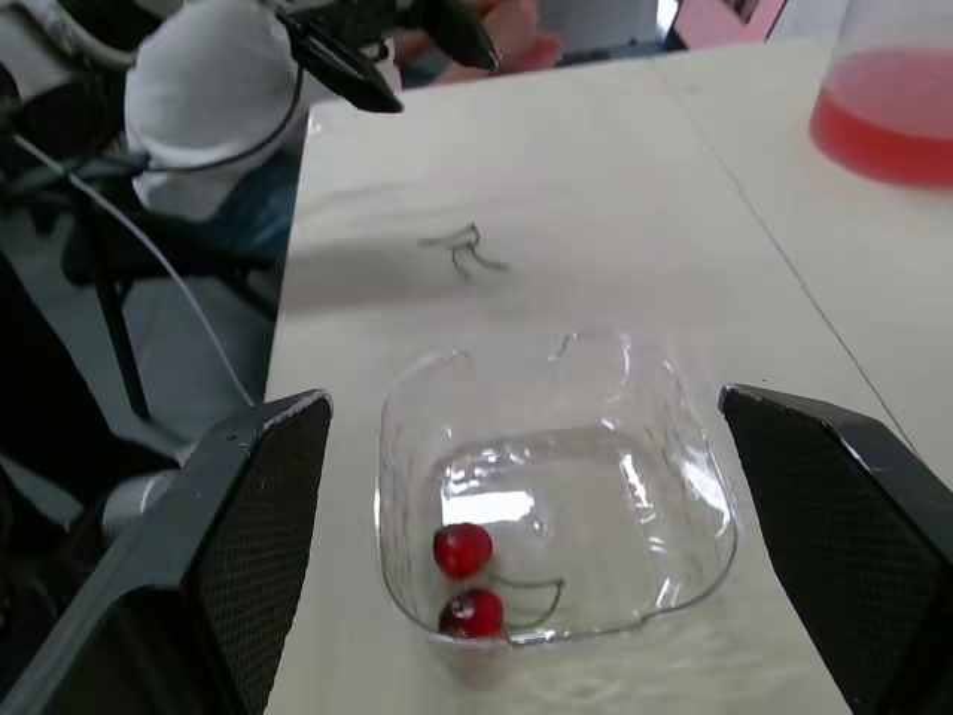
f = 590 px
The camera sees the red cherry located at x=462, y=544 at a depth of 29.1 cm.
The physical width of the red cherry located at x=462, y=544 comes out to 3.0 cm.
